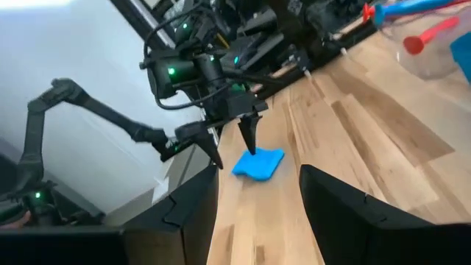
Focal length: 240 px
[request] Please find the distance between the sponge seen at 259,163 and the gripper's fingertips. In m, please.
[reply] About 0.346 m straight-line.
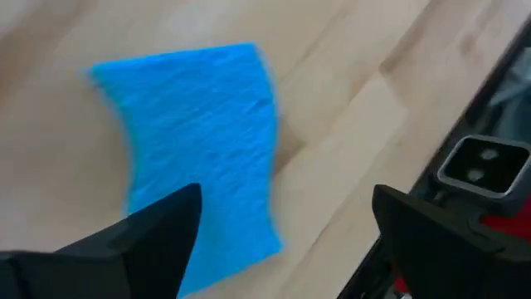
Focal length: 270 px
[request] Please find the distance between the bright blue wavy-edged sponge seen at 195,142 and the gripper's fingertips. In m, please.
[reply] About 0.047 m straight-line.
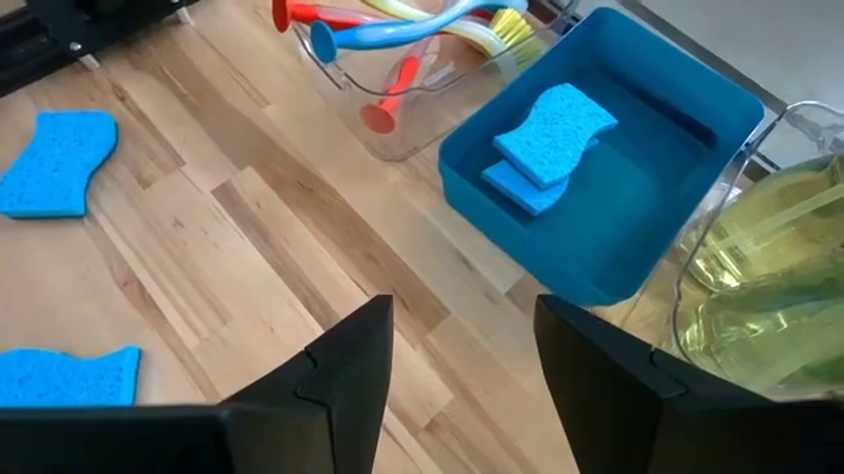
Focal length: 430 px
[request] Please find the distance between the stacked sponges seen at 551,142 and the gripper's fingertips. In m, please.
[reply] About 0.310 m straight-line.
